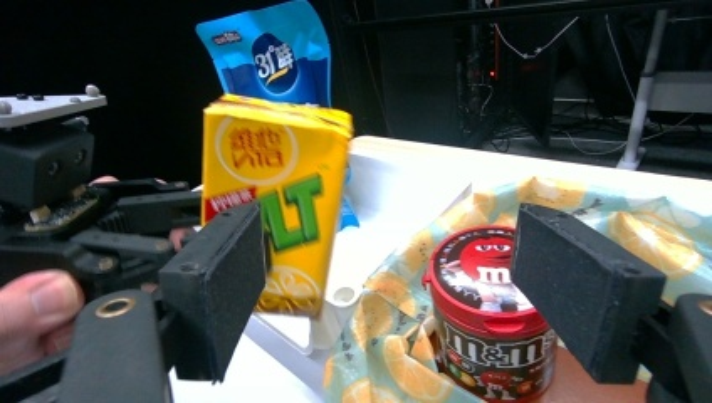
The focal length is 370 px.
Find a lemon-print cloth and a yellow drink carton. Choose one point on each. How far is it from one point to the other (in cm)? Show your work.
Lemon-print cloth: at (378, 370), depth ~ 22.8 cm
Yellow drink carton: at (276, 145), depth ~ 13.3 cm
Offset across the image ~ 13.4 cm
Depth offset = 22.8 - 13.3 = 9.5 cm
Straight-line distance = sqrt(offset across the image**2 + depth offset**2) = sqrt(13.4**2 + 9.5**2) = 16.4 cm
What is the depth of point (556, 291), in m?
0.08
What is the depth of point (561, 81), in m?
1.99
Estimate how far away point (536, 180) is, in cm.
25.4
